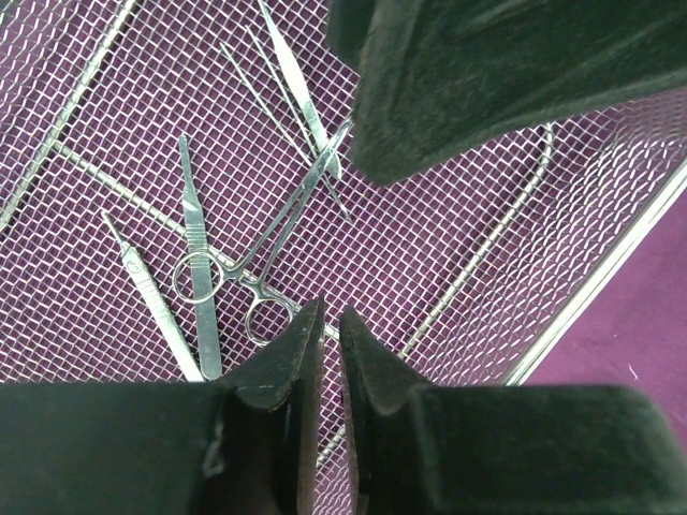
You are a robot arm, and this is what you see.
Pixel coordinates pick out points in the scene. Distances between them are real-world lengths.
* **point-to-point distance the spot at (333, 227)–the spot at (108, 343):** 13.5 centimetres
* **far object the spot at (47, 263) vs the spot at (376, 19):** the spot at (47, 263)
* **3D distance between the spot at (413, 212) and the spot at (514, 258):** 5.7 centimetres
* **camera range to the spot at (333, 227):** 21.9 centimetres
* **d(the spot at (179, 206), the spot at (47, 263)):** 7.4 centimetres
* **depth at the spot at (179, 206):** 21.3 centimetres
